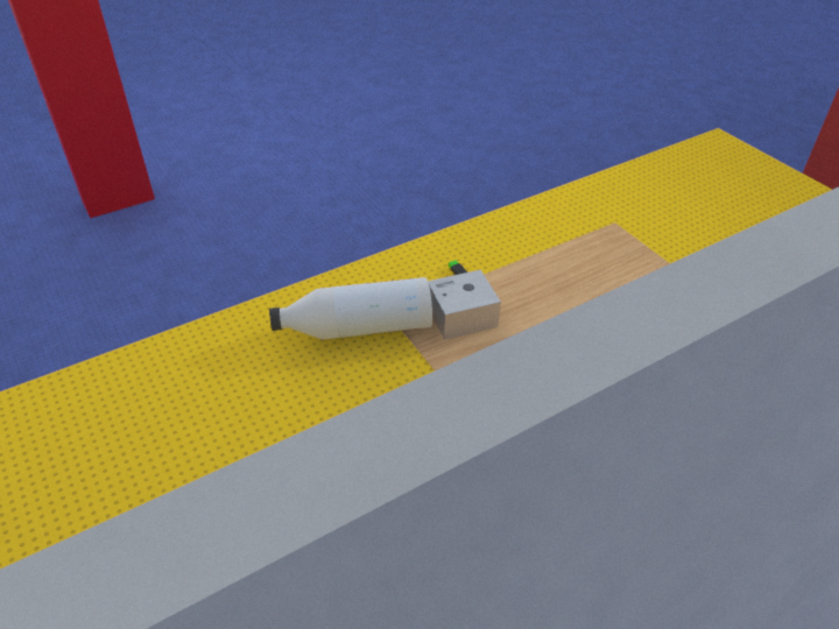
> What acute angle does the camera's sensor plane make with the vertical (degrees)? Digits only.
43
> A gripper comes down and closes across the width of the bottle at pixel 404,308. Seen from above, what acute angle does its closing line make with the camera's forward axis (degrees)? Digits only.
10
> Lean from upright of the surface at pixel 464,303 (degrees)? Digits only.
88
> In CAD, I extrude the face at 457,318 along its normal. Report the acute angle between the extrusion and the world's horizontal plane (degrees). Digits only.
1
